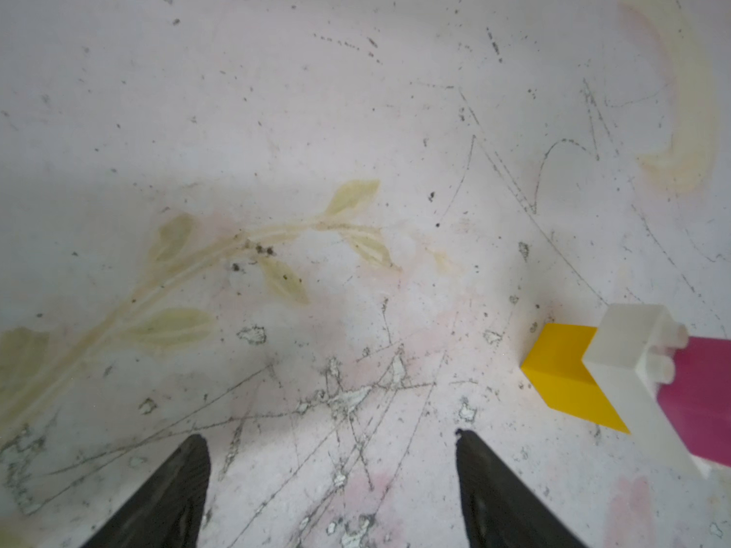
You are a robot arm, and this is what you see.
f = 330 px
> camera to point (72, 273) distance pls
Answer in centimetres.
9.8 centimetres
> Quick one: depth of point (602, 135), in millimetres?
233 millimetres
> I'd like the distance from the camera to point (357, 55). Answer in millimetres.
150 millimetres
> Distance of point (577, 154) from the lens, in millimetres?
220 millimetres
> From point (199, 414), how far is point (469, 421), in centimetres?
12.5 centimetres
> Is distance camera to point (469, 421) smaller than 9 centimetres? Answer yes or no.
no
